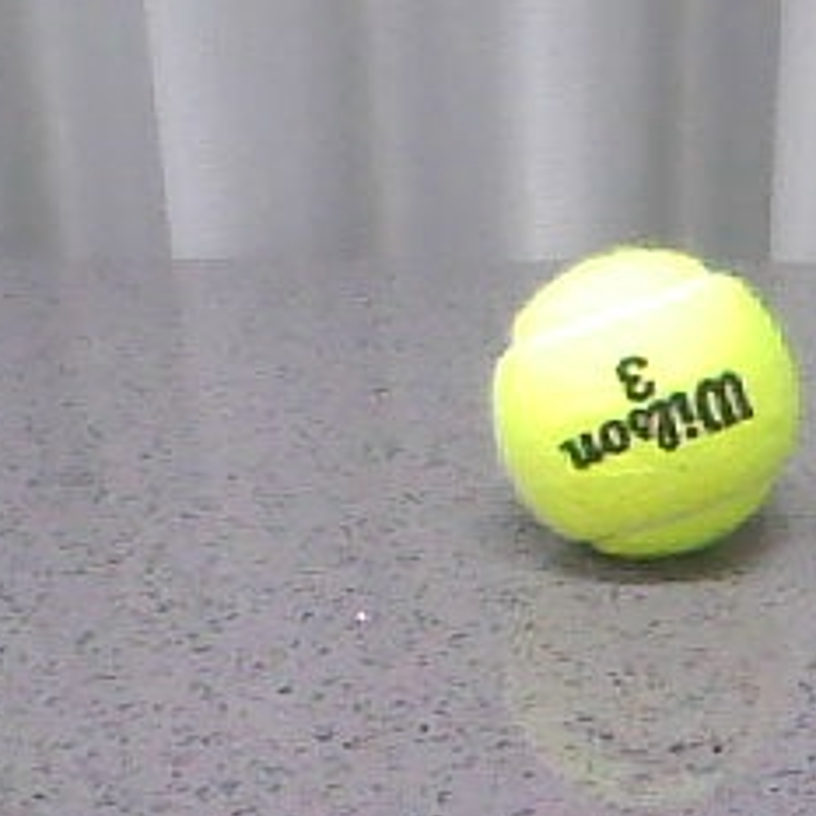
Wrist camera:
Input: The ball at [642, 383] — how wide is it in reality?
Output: 6.7 cm
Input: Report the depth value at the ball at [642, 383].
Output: 35.7 cm
